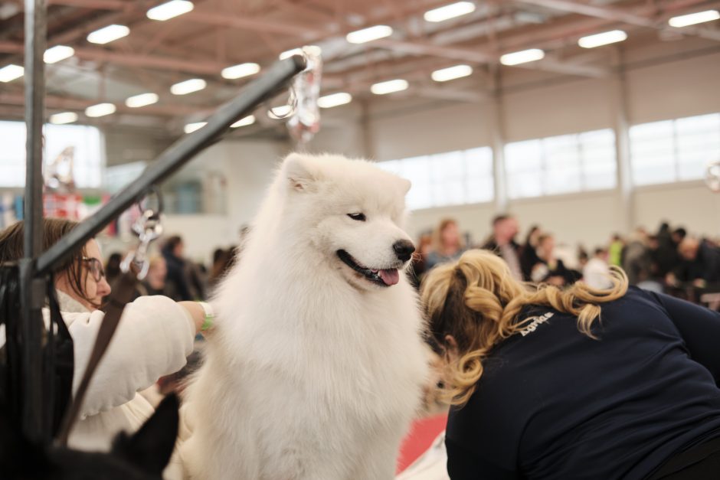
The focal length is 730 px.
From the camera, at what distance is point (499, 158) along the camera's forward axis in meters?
22.5

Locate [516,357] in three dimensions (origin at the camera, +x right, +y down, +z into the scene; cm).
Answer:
(51, 38, 237)

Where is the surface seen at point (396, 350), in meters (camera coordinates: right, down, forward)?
(0.11, 0.33, 2.19)

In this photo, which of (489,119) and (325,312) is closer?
(325,312)

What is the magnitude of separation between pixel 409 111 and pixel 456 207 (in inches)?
147

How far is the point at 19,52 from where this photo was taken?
624 inches

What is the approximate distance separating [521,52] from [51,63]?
10823 mm

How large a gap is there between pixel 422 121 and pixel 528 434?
22.6m

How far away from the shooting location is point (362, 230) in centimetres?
220

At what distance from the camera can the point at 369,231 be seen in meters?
2.20

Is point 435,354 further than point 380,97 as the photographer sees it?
No

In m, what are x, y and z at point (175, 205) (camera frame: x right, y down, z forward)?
(-6.08, -1.13, 24.02)

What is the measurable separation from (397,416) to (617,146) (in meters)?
19.7

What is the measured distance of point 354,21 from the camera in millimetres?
16984

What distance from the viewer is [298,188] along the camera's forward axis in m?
2.19

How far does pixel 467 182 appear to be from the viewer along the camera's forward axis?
2338 centimetres

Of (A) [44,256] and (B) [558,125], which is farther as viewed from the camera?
(B) [558,125]

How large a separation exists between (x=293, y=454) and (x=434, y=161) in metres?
22.6

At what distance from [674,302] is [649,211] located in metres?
18.8

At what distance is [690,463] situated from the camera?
6.86 ft

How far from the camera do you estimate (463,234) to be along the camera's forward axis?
65.6ft

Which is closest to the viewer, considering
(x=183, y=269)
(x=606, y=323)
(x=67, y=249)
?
(x=67, y=249)

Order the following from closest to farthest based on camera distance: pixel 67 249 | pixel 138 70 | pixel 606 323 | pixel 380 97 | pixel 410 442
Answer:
pixel 67 249 < pixel 606 323 < pixel 410 442 < pixel 138 70 < pixel 380 97
